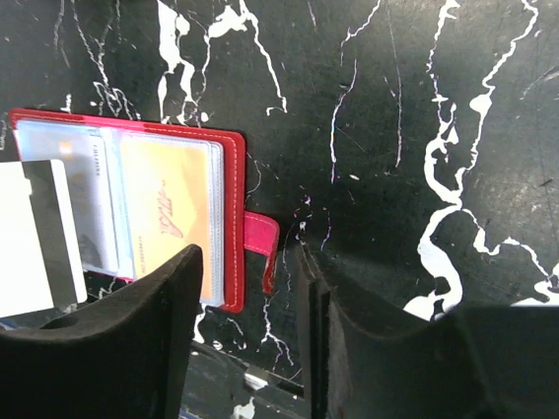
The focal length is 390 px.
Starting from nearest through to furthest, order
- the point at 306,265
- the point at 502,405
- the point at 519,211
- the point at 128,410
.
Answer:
1. the point at 502,405
2. the point at 128,410
3. the point at 306,265
4. the point at 519,211

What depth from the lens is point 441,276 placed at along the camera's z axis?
0.586 ft

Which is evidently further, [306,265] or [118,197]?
[118,197]

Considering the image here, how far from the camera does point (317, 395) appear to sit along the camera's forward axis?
0.09 metres

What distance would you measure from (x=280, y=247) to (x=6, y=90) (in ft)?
0.65

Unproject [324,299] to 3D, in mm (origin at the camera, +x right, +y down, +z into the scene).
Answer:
(10, 21, 89)

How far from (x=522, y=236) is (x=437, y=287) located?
1.65 inches

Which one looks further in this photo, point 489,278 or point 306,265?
point 489,278

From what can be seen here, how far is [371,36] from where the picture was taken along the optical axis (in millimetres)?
155

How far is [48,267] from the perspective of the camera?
20.5cm

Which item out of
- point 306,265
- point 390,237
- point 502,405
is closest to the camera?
point 502,405

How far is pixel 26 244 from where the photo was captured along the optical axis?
19.6 centimetres

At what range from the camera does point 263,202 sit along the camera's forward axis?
0.20 metres

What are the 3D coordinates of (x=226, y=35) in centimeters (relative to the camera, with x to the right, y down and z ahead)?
(-2.4, -7.9, 17.5)

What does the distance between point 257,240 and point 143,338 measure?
134 millimetres

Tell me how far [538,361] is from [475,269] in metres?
0.15

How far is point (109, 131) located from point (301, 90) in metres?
0.11

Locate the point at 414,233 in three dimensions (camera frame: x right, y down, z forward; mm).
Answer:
(61, 11, 176)

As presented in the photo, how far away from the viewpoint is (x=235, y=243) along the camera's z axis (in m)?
0.20

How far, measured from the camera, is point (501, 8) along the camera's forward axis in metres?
0.14

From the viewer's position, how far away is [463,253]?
0.563 feet

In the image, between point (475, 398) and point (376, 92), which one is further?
point (376, 92)

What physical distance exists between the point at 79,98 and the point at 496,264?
230mm
